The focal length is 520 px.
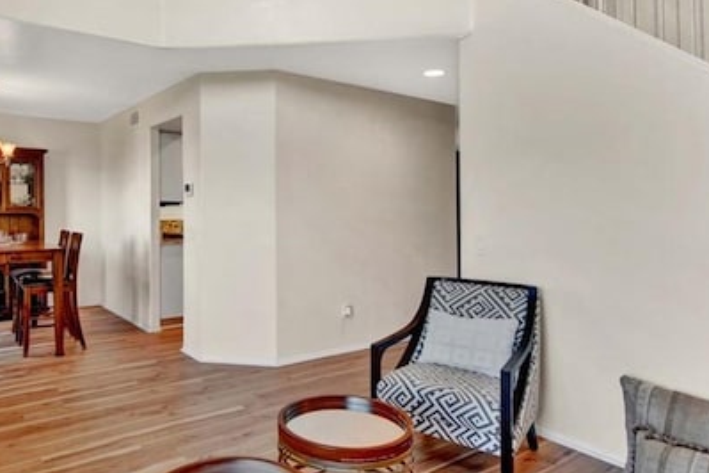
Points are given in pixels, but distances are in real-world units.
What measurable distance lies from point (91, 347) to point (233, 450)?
8.02 feet

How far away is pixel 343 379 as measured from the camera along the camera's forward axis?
3948mm

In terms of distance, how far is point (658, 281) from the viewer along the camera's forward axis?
2.67m

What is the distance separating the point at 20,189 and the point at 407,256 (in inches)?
182

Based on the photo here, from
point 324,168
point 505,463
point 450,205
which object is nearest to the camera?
point 505,463

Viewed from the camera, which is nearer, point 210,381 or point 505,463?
point 505,463

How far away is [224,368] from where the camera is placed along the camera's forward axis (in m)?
4.04

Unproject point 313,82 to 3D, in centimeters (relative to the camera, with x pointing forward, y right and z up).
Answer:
(438, -37, 133)

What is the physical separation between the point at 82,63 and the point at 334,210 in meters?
2.40

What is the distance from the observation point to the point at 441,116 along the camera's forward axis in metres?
5.53

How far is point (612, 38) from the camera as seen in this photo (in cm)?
274

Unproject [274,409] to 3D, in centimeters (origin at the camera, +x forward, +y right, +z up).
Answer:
(331, -52, -109)

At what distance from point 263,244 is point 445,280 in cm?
159

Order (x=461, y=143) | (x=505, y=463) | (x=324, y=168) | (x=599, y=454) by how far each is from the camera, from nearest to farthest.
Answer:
(x=505, y=463) → (x=599, y=454) → (x=461, y=143) → (x=324, y=168)

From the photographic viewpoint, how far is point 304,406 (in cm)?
189

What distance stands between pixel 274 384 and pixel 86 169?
4183 millimetres

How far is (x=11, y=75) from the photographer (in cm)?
397

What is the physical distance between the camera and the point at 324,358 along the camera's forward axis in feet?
14.7

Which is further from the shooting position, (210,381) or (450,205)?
(450,205)

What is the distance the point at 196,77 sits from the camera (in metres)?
4.15

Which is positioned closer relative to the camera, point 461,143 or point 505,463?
point 505,463

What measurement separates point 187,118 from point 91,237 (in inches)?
113

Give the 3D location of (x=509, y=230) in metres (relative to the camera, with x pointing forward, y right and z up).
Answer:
(3.18, 0.87, 0.05)
